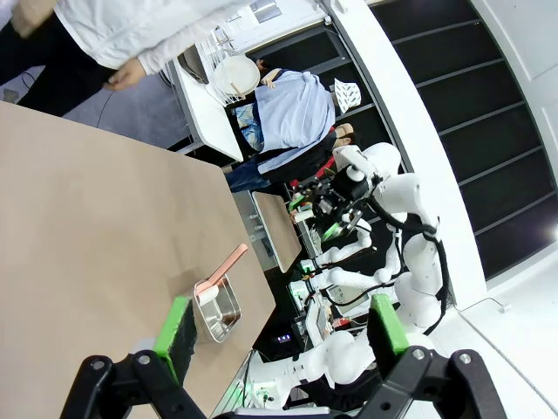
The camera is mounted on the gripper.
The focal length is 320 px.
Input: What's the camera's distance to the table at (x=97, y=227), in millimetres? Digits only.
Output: 450
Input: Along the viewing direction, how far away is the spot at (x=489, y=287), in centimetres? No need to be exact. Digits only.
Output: 380
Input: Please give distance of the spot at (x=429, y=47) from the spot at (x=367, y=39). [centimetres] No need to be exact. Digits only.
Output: 94
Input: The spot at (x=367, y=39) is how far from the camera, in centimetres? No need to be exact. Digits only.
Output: 385
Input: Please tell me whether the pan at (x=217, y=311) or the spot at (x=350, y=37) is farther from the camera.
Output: spot at (x=350, y=37)
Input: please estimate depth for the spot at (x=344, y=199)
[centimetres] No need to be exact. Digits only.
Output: 63
